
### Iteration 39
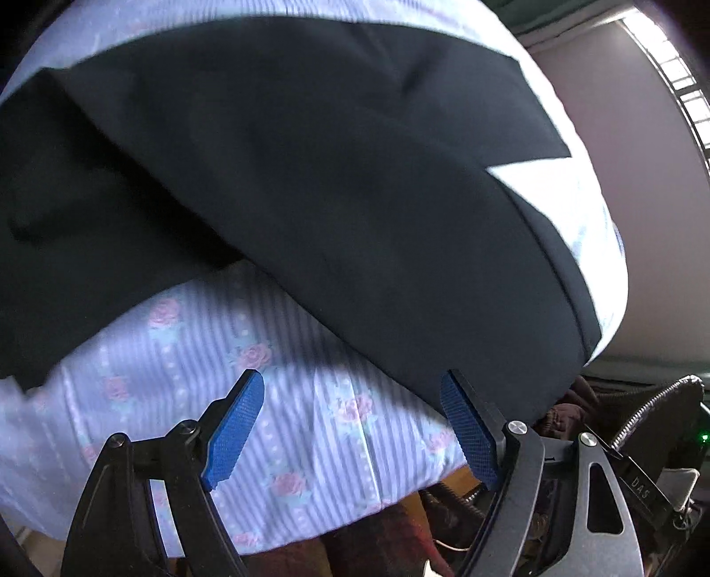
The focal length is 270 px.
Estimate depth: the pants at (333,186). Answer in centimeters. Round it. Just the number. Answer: 14
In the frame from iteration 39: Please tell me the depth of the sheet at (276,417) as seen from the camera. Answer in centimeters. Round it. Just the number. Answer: 12
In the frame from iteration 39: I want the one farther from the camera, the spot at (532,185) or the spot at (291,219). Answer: spot at (532,185)

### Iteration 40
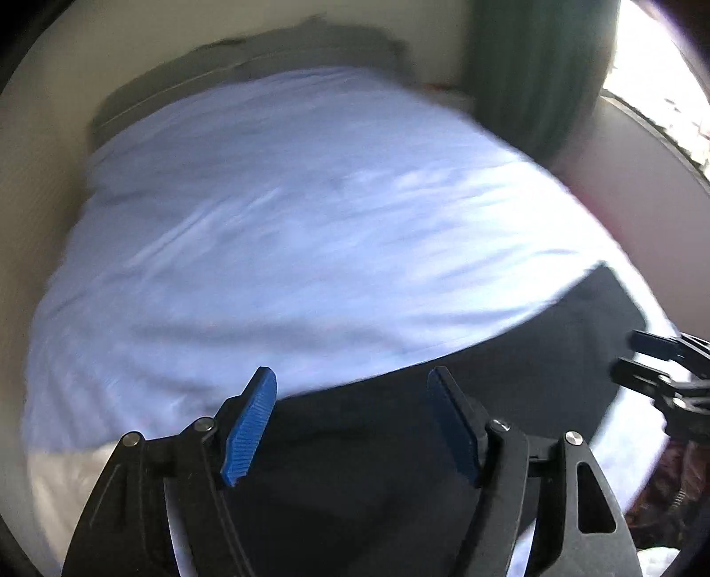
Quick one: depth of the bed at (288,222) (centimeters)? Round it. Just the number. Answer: 44
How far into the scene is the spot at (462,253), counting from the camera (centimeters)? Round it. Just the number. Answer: 41
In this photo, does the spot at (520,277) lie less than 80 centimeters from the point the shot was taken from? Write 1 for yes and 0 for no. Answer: 1
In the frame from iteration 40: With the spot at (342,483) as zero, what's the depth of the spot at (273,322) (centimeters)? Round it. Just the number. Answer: 10
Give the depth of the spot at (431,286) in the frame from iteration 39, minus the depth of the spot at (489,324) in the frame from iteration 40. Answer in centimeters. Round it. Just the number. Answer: -19

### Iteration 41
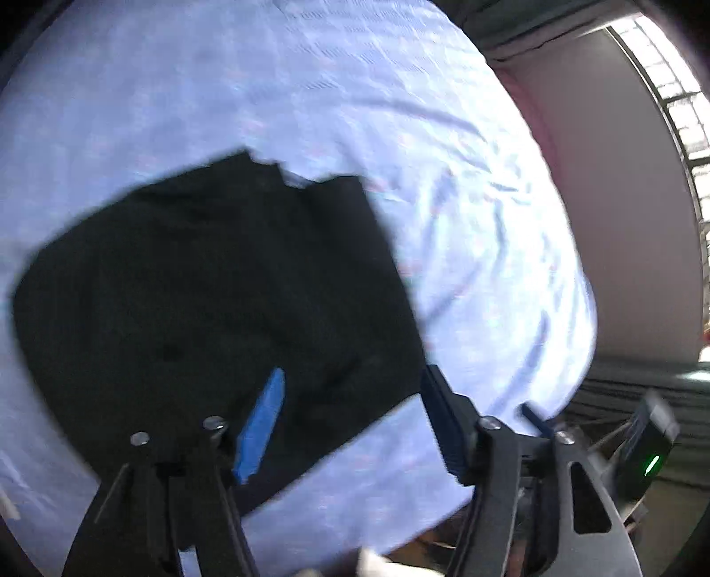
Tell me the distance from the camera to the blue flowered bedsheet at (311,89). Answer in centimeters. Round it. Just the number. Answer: 23
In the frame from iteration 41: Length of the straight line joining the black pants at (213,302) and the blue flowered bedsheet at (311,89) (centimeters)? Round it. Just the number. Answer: 24

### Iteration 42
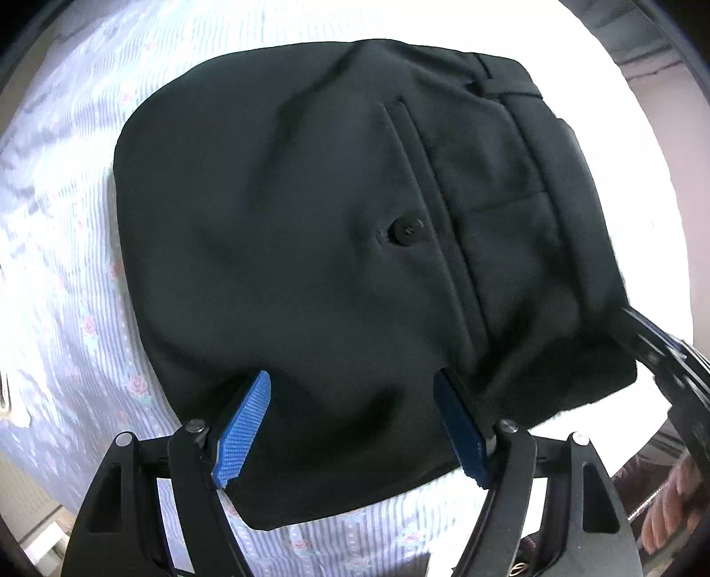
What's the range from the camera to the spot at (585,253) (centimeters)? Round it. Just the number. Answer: 14
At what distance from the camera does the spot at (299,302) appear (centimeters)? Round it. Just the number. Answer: 14
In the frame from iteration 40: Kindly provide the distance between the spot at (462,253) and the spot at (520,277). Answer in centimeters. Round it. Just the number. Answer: 11
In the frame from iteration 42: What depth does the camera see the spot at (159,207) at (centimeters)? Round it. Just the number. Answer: 13
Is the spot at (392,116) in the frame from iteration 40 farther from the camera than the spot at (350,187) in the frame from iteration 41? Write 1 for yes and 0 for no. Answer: 1
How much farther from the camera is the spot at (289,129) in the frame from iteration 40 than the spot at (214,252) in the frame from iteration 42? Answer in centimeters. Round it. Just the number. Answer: 56
